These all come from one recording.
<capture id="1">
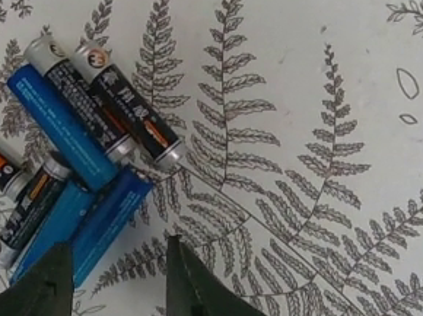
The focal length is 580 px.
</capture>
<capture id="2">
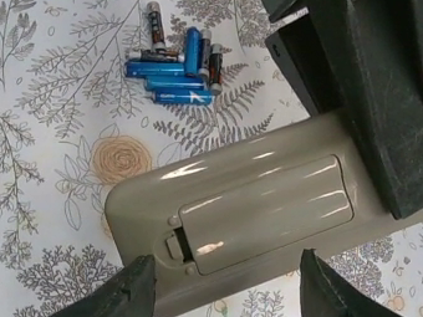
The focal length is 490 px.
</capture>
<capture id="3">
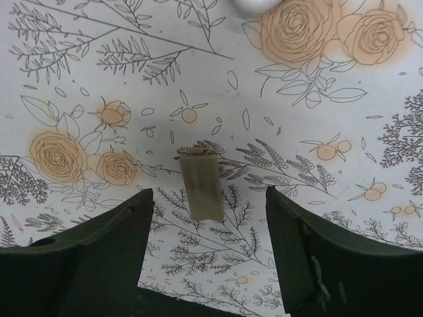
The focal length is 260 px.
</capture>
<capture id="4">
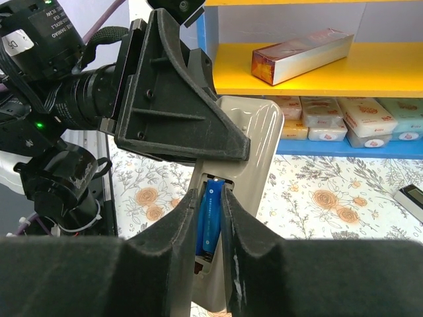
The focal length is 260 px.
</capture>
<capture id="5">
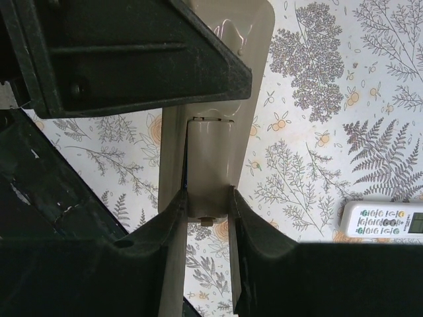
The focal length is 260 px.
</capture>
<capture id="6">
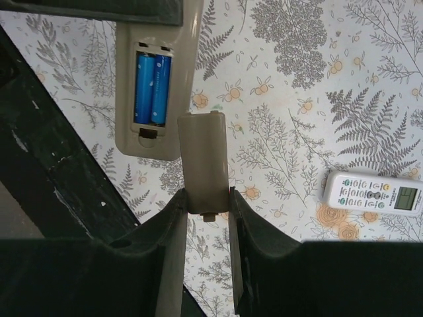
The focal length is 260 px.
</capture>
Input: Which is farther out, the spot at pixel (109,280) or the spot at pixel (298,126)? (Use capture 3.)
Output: The spot at pixel (298,126)
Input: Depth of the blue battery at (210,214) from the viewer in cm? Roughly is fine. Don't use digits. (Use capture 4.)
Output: Fifteen centimetres
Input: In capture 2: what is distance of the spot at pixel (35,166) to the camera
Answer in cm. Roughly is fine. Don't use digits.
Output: Thirty centimetres
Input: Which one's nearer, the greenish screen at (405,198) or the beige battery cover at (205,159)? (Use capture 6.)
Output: The beige battery cover
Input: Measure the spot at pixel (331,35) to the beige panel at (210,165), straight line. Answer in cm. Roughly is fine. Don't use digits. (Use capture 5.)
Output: Twenty-five centimetres
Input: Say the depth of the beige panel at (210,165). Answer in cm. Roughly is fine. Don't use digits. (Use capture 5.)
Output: Fourteen centimetres
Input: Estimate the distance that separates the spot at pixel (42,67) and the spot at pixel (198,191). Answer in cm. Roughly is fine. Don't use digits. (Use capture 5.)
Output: Nine centimetres
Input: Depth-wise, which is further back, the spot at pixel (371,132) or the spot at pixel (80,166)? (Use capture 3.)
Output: The spot at pixel (80,166)
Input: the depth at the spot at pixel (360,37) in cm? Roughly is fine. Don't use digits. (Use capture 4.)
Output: Seventy-five centimetres
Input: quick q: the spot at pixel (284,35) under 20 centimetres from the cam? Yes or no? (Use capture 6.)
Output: No
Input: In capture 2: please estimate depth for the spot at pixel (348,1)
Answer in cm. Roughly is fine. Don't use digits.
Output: Thirteen centimetres
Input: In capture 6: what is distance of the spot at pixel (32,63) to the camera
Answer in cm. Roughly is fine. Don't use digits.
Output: Thirty-one centimetres
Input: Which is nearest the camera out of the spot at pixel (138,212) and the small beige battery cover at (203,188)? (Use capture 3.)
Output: The spot at pixel (138,212)
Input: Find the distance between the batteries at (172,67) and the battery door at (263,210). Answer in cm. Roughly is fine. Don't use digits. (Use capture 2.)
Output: Twenty-three centimetres
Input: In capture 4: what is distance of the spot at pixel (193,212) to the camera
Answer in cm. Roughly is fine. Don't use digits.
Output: Eleven centimetres
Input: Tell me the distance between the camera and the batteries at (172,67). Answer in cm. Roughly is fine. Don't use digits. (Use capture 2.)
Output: Thirty-six centimetres
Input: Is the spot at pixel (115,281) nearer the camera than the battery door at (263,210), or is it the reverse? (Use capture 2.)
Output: The spot at pixel (115,281)
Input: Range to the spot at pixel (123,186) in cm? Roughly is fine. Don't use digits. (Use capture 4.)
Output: Forty-seven centimetres
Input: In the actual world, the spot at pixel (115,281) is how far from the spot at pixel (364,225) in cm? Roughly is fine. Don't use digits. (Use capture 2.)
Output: Nine centimetres
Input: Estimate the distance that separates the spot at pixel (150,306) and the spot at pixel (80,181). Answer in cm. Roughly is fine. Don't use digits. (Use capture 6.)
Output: Thirty-two centimetres
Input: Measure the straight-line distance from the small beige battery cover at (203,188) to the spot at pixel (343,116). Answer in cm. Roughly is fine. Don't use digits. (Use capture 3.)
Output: Ten centimetres
